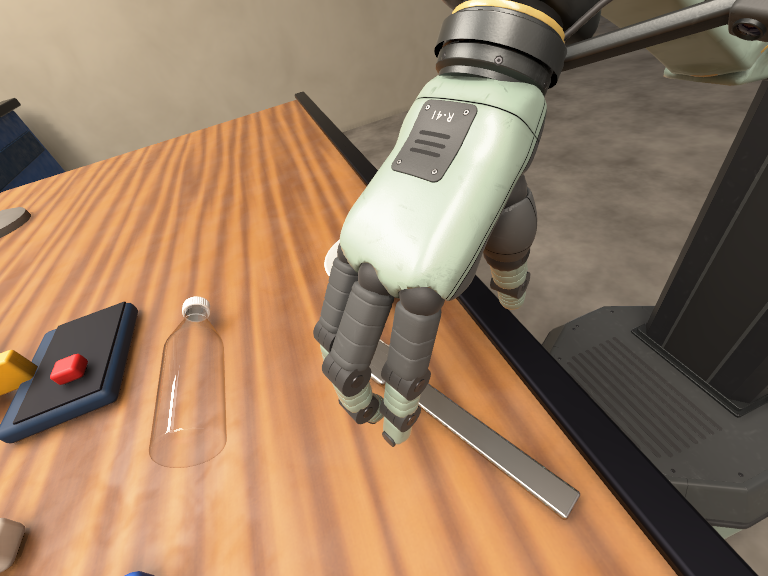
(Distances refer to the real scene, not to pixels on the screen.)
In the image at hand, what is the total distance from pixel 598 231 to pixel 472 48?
1.812 m

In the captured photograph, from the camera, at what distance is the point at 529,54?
163 millimetres

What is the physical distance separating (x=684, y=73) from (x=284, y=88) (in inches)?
126.20

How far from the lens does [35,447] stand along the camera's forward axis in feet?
1.373

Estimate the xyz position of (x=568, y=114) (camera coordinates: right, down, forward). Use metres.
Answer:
(1.377, -1.295, 2.673)

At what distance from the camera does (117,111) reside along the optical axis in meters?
2.663

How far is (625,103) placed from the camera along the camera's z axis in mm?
2624

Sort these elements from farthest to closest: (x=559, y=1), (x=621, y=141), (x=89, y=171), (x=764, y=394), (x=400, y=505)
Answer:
1. (x=621, y=141)
2. (x=89, y=171)
3. (x=764, y=394)
4. (x=400, y=505)
5. (x=559, y=1)

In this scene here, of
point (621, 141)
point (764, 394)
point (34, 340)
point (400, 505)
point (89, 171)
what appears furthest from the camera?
point (621, 141)

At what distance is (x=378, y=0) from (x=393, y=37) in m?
0.276

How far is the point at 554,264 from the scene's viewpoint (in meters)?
1.587

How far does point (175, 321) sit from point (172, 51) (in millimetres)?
2940

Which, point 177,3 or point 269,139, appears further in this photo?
point 177,3

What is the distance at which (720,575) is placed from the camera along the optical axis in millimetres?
230

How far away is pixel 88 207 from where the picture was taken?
3.092 feet

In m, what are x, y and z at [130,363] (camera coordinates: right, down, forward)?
(-0.346, 0.103, 0.489)

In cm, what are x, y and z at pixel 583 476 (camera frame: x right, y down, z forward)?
(16.3, 15.4, 29.3)

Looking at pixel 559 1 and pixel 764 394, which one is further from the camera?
pixel 764 394

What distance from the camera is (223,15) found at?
2.550m

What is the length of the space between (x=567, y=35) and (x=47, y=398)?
2.008 feet

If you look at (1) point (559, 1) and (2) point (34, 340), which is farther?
(2) point (34, 340)

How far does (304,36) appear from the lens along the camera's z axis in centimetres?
278.7

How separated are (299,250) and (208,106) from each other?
9.526 ft
